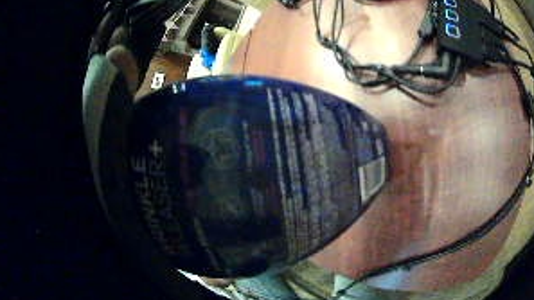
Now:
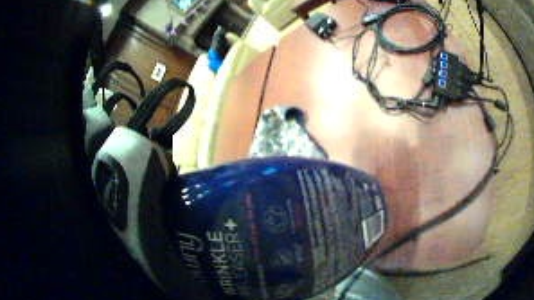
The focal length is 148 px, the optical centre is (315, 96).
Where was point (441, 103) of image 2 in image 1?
[454, 68]
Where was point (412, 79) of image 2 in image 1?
[403, 35]
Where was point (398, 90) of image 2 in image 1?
[381, 55]
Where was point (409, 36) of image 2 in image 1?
out of view
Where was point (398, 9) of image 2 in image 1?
out of view
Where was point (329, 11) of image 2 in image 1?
out of view
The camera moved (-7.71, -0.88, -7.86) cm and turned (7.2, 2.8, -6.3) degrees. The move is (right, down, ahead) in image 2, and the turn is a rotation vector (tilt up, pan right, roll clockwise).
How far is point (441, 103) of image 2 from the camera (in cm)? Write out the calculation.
Same point in image 1: (454, 68)
Lens distortion: too large to triangulate
Estimated depth ≈ 16.3 cm
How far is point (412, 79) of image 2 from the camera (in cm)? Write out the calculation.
Same point in image 1: (403, 35)
Lens distortion: too large to triangulate
Estimated depth ≈ 21.8 cm
